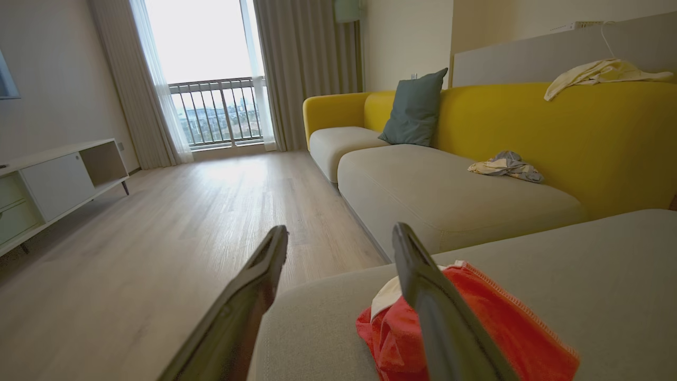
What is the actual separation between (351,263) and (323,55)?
2.94 meters

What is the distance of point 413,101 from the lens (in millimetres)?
1536

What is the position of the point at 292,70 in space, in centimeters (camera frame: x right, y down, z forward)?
(-55.5, -148.4, 324.5)

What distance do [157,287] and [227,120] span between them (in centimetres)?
274.5

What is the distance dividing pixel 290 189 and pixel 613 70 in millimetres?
1812

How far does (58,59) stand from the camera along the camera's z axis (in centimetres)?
206.2

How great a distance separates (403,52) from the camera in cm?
235.6

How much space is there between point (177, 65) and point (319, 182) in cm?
241.5

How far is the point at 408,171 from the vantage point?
1.08 meters

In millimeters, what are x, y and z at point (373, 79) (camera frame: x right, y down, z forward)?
(429, -1333, 3155)

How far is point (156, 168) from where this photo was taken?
10.383 ft

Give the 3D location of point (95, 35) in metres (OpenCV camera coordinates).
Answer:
(-2.477, -1.579, 2.562)

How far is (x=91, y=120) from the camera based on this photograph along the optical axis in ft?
7.81

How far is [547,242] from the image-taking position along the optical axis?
21.64 inches

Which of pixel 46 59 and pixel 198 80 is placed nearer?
pixel 46 59

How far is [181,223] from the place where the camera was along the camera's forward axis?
165.9 centimetres

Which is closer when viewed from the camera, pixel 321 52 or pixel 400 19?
pixel 400 19

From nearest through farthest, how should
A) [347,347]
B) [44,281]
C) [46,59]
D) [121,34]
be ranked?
[347,347]
[44,281]
[46,59]
[121,34]

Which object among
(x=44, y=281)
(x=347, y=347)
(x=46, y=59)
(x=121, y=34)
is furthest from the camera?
(x=121, y=34)

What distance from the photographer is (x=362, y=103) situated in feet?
8.78

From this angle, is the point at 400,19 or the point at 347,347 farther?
the point at 400,19

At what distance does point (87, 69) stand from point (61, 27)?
1.271 ft

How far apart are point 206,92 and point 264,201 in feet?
7.14
